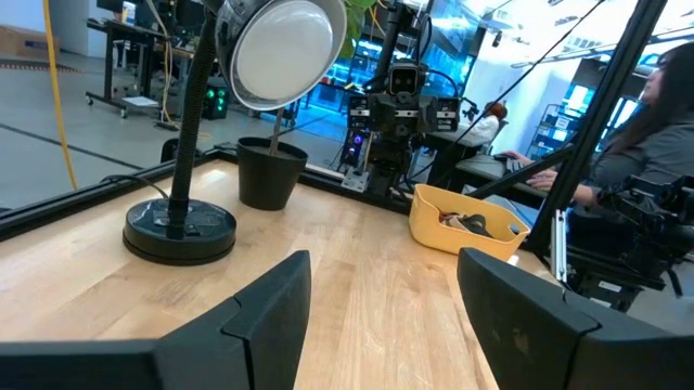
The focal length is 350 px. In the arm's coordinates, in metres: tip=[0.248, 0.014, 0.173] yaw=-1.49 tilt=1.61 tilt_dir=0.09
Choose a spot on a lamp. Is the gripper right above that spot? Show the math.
Lamp: at (273, 39)
Going straight down, the gripper lands: below the image
Offset right in the image ≈ -0.095 m
Offset up in the image ≈ 0.215 m
Image right, in the arm's axes = (cos(yaw), sin(yaw)) = (cos(-1.49), sin(-1.49)) = (0.081, -0.997)
Image up, in the arm's axes = (-sin(yaw), cos(yaw)) = (0.997, 0.081)
Move = offset right * image right + offset up * image up = -0.095 * (0.081, -0.997) + 0.215 * (0.997, 0.081) = (0.207, 0.112) m
Goal = tip + move = (0.248, 0.014) + (0.207, 0.112) = (0.455, 0.126) m
Distance to move = sqrt(0.207^2 + 0.112^2) = 0.235 m
Lined up (within 0.02 m)? 0.235 >= 0.02, so no
